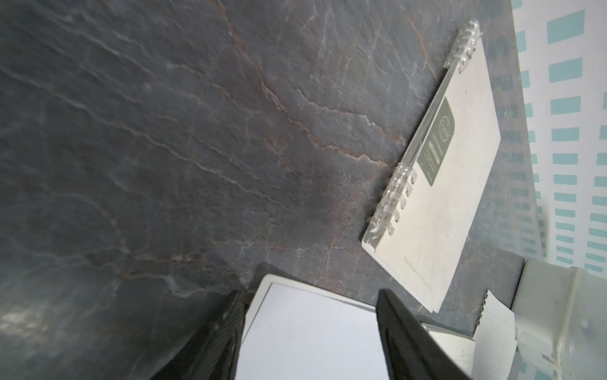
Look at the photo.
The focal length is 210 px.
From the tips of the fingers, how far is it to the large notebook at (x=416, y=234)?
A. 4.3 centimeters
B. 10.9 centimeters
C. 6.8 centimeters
B. 10.9 centimeters
